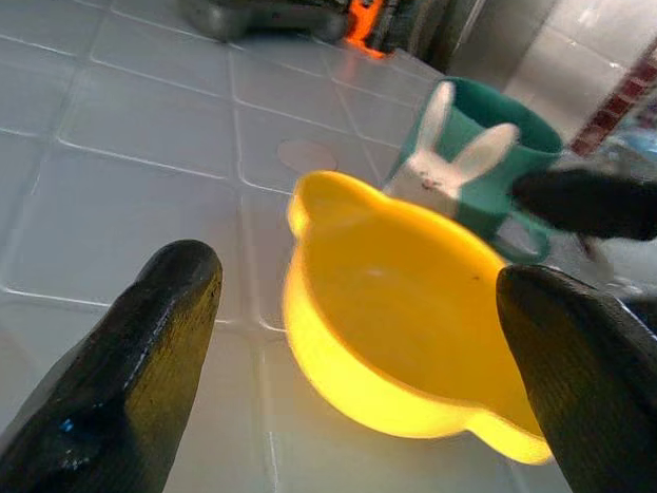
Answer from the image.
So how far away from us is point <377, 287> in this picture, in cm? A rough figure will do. 22 cm
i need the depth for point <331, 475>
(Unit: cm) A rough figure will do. 16 cm
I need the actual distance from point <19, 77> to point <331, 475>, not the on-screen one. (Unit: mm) 304 mm
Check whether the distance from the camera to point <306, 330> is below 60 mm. no
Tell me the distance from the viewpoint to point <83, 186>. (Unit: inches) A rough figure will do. 9 in
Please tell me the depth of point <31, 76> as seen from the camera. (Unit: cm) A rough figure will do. 28 cm
